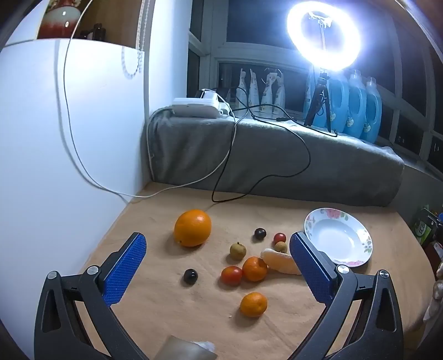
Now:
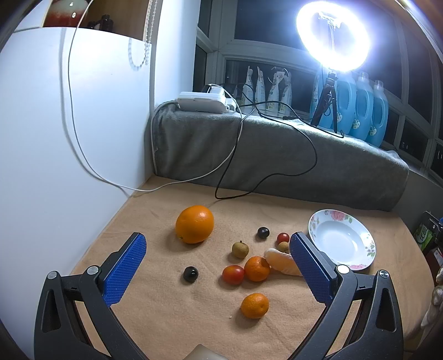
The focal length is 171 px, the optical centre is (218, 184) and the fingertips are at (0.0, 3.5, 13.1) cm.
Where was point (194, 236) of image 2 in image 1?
[192, 239]
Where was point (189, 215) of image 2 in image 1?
[186, 219]
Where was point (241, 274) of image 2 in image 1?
[239, 275]
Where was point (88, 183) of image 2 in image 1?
[86, 191]
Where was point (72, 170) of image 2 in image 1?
[70, 178]
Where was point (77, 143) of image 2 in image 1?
[75, 152]
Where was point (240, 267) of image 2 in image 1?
[238, 268]
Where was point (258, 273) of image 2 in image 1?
[255, 273]
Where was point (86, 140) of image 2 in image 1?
[84, 150]
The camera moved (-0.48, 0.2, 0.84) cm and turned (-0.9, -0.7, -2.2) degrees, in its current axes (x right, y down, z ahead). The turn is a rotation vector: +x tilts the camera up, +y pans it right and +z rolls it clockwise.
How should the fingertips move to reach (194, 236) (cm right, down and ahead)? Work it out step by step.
In image 1: (192, 239)
Lens distortion: small
With the camera's turn undone = (192, 239) rotated by (0.9, 0.7, 2.2) degrees = (192, 235)
Disparity in x = 192 − 194 = -2 px, too small to triangulate
Depth by eye ≈ 27.2 cm
Right of the camera ≈ -4.0 cm
Down from the camera ≈ 8.6 cm
Offset = (right, down, depth) − fingertips = (-4.0, 8.6, 27.2) − (0.0, 3.5, 13.1) = (-4.0, 5.1, 14.1) cm
Between the fingers? no
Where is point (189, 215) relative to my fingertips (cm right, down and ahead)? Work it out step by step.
In image 1: (186, 219)
Lens distortion: small
With the camera's turn undone = (186, 219) rotated by (0.9, 0.7, 2.2) degrees = (187, 215)
Disparity in x = 187 − 189 = -2 px, too small to triangulate
Depth by eye ≈ 27.8 cm
Right of the camera ≈ -4.8 cm
Down from the camera ≈ 5.2 cm
Offset = (right, down, depth) − fingertips = (-4.8, 5.2, 27.8) − (0.0, 3.5, 13.1) = (-4.8, 1.7, 14.7) cm
Between the fingers? no
